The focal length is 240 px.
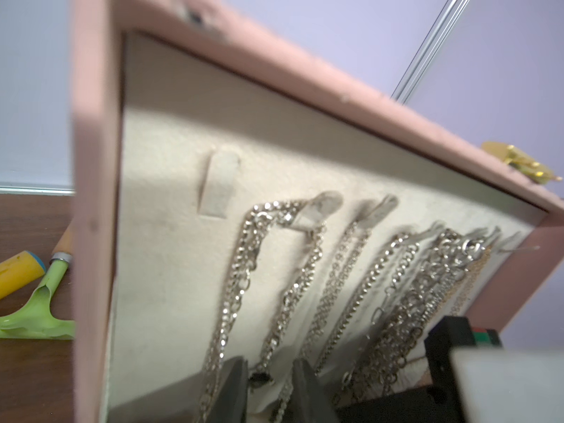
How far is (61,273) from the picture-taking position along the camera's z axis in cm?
22.2

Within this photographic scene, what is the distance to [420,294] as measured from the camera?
11.9 centimetres

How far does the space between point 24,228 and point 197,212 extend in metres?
0.33

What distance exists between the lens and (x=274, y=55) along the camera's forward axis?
0.04 meters

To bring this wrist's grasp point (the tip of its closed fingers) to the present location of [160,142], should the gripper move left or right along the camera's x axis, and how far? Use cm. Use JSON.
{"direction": "left", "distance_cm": 2.0}

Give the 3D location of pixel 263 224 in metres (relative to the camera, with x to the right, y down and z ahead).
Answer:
(-0.005, 0.004, 0.068)

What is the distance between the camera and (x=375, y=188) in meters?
0.08

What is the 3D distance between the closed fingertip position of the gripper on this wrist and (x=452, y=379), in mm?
77

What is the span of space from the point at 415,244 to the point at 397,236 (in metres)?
0.01

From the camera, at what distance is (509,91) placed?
45.0cm

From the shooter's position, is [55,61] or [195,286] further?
[55,61]

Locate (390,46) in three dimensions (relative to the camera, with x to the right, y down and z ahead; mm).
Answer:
(212, -303, 500)

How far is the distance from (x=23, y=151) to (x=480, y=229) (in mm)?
481

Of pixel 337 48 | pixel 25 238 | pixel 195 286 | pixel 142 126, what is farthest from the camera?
pixel 337 48

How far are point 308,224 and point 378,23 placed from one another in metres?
0.53

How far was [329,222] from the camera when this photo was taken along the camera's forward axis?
0.08 m

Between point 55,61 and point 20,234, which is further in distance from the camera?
point 55,61

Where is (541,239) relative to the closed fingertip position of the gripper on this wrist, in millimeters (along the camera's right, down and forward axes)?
(157, -40, 56)

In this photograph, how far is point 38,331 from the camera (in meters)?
0.18

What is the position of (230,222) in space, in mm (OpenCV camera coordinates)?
(-15, 3, 65)

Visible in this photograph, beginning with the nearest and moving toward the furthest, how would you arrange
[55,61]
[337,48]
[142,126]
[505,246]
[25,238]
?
[142,126] < [505,246] < [25,238] < [55,61] < [337,48]

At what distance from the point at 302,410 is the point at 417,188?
0.08 meters

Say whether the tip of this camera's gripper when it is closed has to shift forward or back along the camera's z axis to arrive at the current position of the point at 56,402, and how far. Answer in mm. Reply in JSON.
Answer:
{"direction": "forward", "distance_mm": 65}

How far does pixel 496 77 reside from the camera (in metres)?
0.46

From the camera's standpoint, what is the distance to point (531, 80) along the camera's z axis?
1.412 ft

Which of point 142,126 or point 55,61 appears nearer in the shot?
point 142,126

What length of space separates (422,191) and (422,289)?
5.3 centimetres
